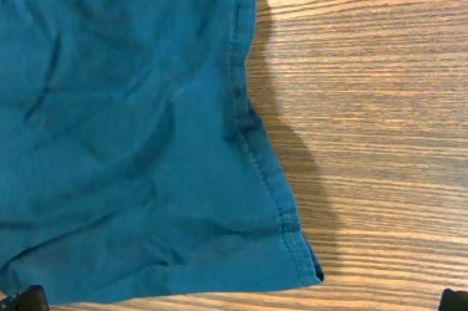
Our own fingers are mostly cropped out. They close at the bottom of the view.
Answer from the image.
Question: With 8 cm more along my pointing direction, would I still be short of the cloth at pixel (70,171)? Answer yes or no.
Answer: yes

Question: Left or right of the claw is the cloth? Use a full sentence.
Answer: From the hand's current position, the cloth is to the left.

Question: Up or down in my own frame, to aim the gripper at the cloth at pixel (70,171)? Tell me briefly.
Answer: It's down in the gripper's frame.

